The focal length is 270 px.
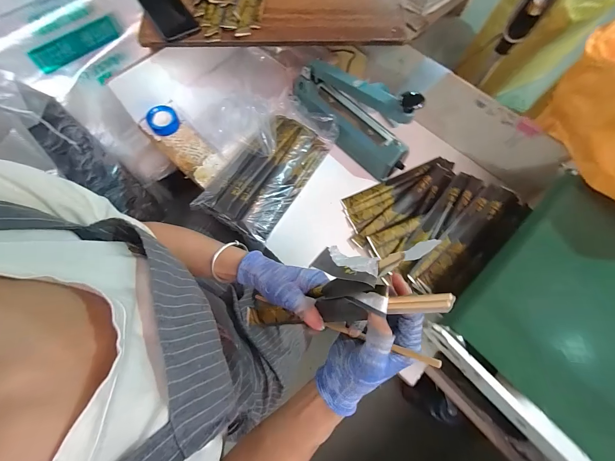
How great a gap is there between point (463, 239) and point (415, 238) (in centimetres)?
8.5

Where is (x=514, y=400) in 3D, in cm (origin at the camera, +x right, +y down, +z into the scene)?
(27.4, 22.5, 36.3)

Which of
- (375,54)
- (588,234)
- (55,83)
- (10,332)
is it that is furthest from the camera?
(55,83)

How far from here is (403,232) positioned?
559mm

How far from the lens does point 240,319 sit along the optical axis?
521mm

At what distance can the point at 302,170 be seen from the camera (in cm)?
59.8

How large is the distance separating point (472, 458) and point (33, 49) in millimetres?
1883

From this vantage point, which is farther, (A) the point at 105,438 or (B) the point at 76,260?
(B) the point at 76,260

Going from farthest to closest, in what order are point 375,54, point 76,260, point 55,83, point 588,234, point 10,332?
point 55,83 → point 375,54 → point 588,234 → point 76,260 → point 10,332

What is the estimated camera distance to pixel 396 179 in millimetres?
639

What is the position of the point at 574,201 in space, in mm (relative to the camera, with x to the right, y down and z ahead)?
(496, -54, 508)

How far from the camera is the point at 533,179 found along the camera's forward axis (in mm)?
609

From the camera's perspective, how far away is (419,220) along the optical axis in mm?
563

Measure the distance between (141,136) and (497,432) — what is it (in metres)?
1.194

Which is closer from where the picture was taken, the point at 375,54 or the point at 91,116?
the point at 375,54

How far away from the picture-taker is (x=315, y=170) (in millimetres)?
622

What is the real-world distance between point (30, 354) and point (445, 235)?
573 mm

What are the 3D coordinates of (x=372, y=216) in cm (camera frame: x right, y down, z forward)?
(14.0, -2.9, 59.1)

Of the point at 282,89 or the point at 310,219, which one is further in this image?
the point at 282,89

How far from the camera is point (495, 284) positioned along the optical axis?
16.50 inches

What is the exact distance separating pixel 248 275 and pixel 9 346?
210mm

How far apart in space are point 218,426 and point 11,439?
0.426 ft

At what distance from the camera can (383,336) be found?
23.3 cm
